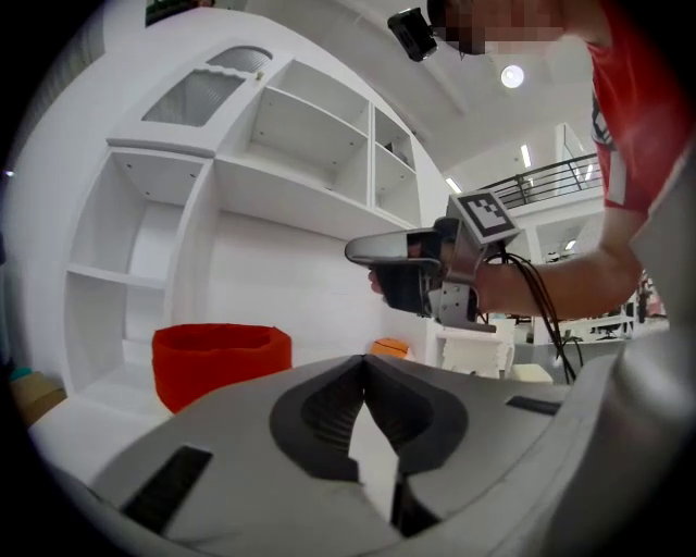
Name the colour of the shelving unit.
White

Distance between the container located at (x=221, y=354) and the spot at pixel (x=215, y=280) please
Use metres. Return JSON.
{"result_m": 0.383}

Estimate depth: the container located at (x=221, y=354). Use metres. Return JSON.
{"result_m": 0.118}

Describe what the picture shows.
A fisheye view over a gripper's dark jaws shows a white shelving unit, a red-orange fabric-like bin, and a person in a red shirt holding another gripper device with a black-and-white marker on it.

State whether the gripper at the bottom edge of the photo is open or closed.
The gripper's jaws are closed, with their tips touching.

